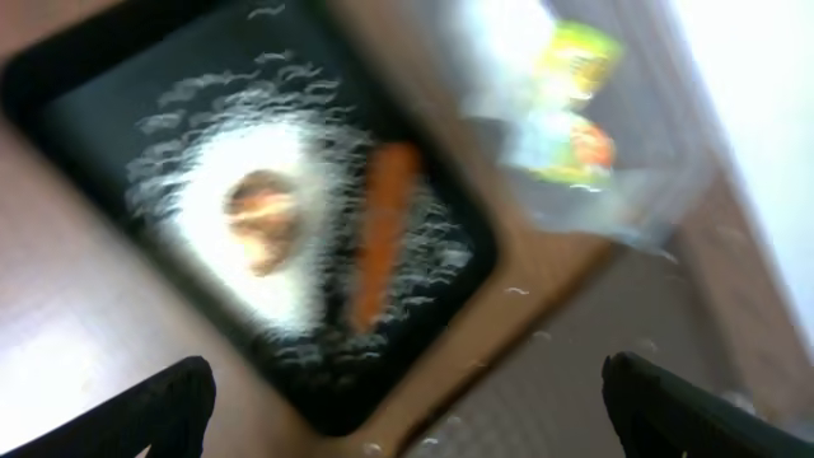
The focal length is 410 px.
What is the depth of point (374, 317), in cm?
29.0
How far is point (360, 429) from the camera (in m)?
0.301
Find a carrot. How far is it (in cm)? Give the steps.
Pixel: (394, 166)
Edges: (354, 327), (400, 144)
Apparent size = √((400 − 354)² + (327 − 144)²) = 189 px
Real size ≈ 13.5 cm
Distance = focal length × real size / apparent size = 410 × 13.5 / 189 = 29.3 cm
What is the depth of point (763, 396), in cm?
53.0
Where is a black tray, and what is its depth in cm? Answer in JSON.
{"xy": [85, 82], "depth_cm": 23.4}
